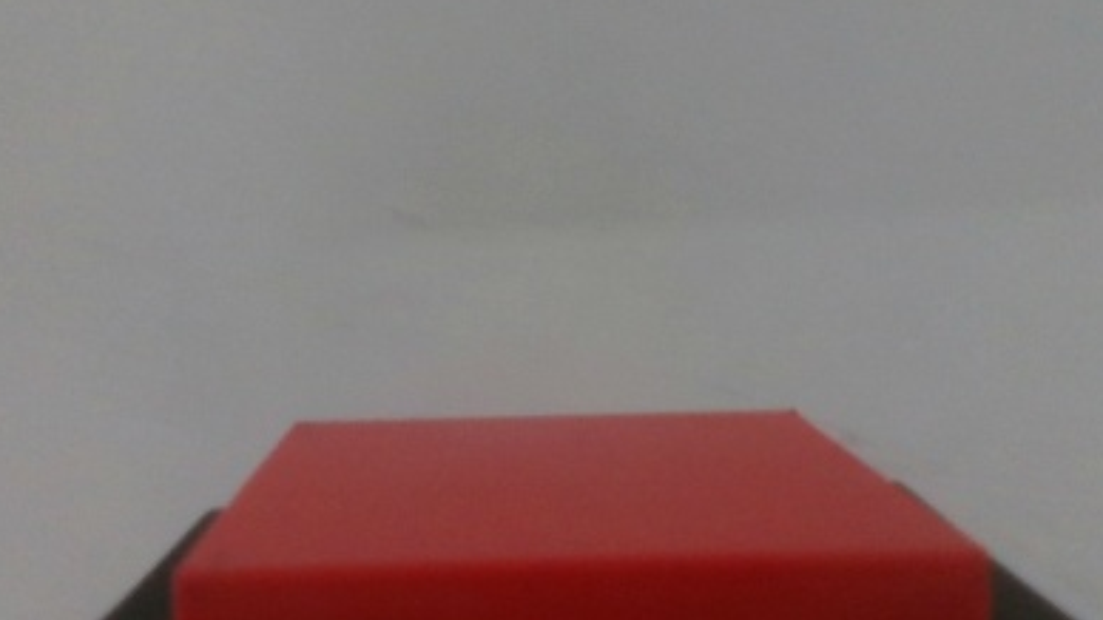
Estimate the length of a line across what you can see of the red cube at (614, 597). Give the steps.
Physical size ≈ 6.0 cm
Endpoints: (174, 597), (990, 597)
Size in pixels = 990 − 174 = 816 px
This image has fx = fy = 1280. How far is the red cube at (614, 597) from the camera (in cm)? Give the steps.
Depth = focal length × physical size / size in pixels = 1280 × 6.0 / 816 = 9.4 cm
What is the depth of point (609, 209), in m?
0.206
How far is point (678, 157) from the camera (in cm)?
20.6
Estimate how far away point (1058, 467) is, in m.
0.208
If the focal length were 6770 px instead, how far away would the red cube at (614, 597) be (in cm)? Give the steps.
Depth = focal length × physical size / size in pixels = 6770 × 6.0 / 816 = 49.8 cm
